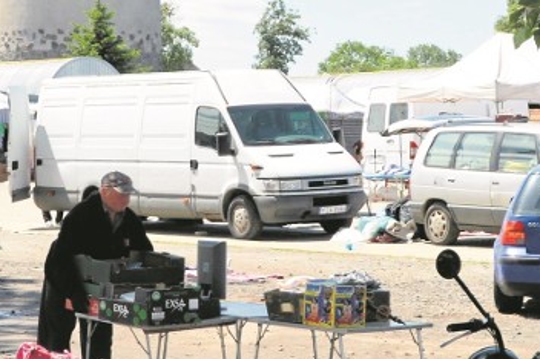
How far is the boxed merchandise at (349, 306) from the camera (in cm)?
968.8
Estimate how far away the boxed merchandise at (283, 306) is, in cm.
988.3
